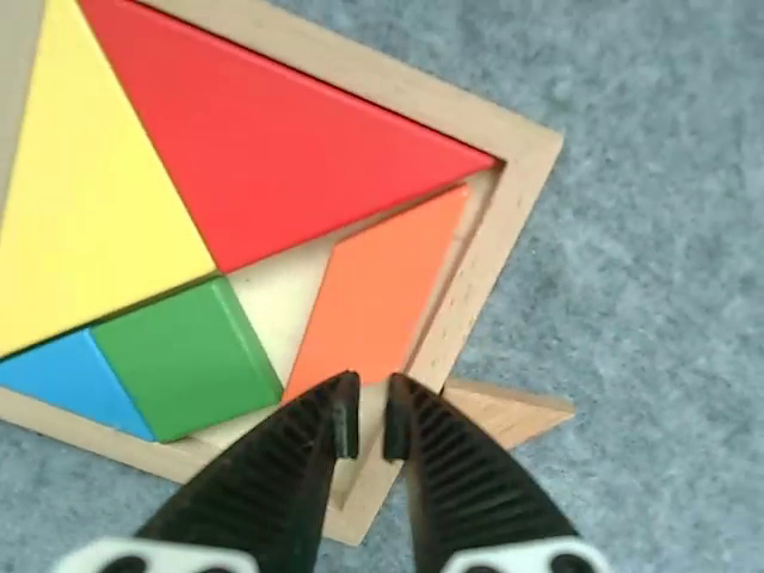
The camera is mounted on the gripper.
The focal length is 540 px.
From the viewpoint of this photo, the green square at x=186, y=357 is one hundred thirty-seven millimetres away.
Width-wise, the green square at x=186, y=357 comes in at thirty-seven millimetres.
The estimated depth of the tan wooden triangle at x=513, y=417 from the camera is one hundred thirty-nine millimetres.
